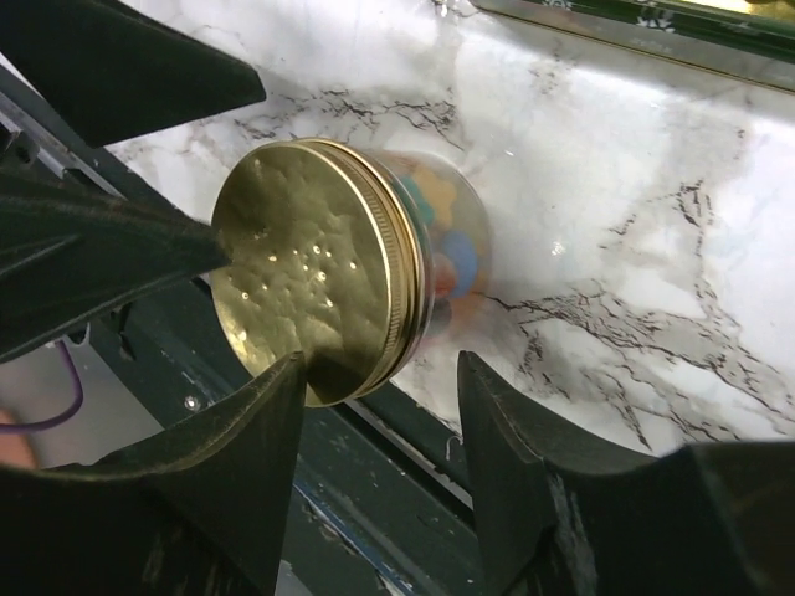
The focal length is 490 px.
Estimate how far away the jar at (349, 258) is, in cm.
14.4
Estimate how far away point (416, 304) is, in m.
0.135
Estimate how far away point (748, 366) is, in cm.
14.4
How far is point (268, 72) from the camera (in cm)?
22.6
